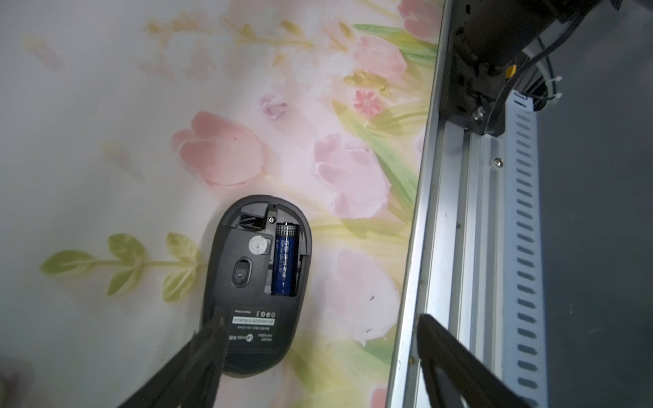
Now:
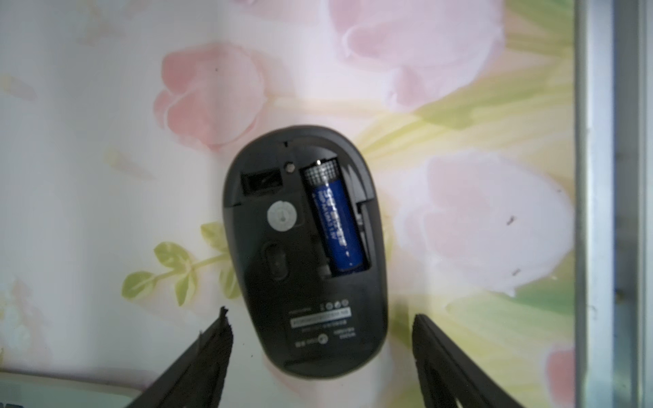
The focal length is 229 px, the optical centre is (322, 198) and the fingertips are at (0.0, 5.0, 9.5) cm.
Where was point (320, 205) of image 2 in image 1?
[279, 248]
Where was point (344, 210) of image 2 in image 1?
[292, 256]
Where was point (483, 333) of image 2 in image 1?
[343, 368]
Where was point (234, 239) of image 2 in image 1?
[220, 248]
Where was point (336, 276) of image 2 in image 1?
[273, 295]
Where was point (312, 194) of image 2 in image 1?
[277, 240]
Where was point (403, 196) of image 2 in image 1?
[321, 264]
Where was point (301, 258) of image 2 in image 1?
[258, 275]
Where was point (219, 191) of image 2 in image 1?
[206, 214]
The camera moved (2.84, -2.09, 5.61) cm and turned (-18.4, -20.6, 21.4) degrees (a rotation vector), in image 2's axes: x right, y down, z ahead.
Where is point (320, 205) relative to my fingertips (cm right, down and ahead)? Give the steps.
Match in image 1: (279, 248)
Lens distortion: small
With the camera's turn undone = (279, 248) rotated by (18.4, 20.6, -21.4) degrees = (368, 171)
Shift in x = 368 - 320 = 48 px
Pixels from centre = 368 - 322 = 46 px
Depth = (focal length × move right - pixels from centre × move ahead) / shift = (229 × 2.84 - 46 × 5.61) / 48 = (650.36 - 258.06) / 48 = 392.3 / 48 = 8.2 cm
Right of the camera = (x - centre x) × depth / focal length = (320 - 322) × 8.2 / 229 = -0.1 cm
Down from the camera = (y - centre y) × depth / focal length = (205 - 198) × 8.2 / 229 = 0.3 cm
From the fingertips = (right, down, depth) - fingertips = (-0.1, 0.3, 8.2) - (0.0, 5.0, 9.5) = (-0.1, -4.7, -1.3) cm
Would the fingertips close on that exact spot? no
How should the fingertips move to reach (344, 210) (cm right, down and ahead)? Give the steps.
Match in image 1: (292, 256)
Lens distortion: small
With the camera's turn undone = (292, 256) rotated by (18.4, 20.6, -21.4) degrees = (384, 174)
Shift in x = 384 - 344 = 40 px
Pixels from centre = 384 - 322 = 62 px
Depth = (focal length × move right - pixels from centre × move ahead) / shift = (229 × 2.84 - 62 × 5.61) / 40 = (650.36 - 347.82) / 40 = 302.54 / 40 = 7.6 cm
Right of the camera = (x - centre x) × depth / focal length = (344 - 322) × 7.6 / 229 = 0.7 cm
Down from the camera = (y - centre y) × depth / focal length = (210 - 198) × 7.6 / 229 = 0.4 cm
From the fingertips = (right, down, depth) - fingertips = (0.7, 0.4, 7.6) - (0.0, 5.0, 9.5) = (0.7, -4.6, -1.9) cm
Would the fingertips close on that exact spot? no
